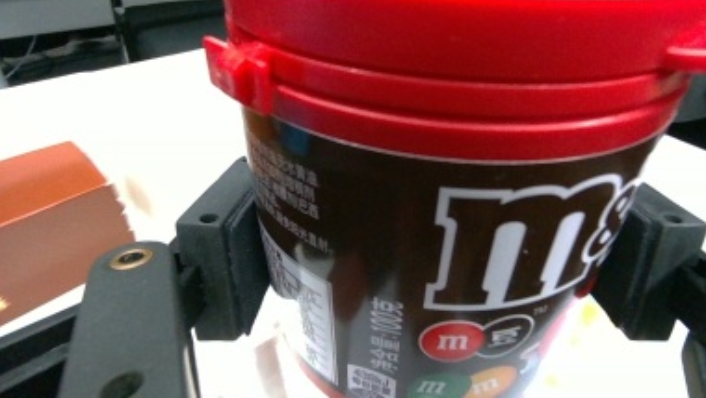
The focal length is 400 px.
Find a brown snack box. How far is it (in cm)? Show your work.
Pixel: (62, 220)
Endpoints: (8, 160), (71, 286)
Size in pixels = √((71 - 8)² + (286 - 160)²) = 141 px
Actual size ≈ 6.7 cm
Distance = focal length × actual size / size in pixels = 400 × 6.7 / 141 = 19.0 cm
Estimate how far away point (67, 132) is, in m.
0.307
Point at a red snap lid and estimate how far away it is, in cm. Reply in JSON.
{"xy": [524, 17], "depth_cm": 3.6}
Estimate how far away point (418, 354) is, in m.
0.064
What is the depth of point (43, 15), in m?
1.276
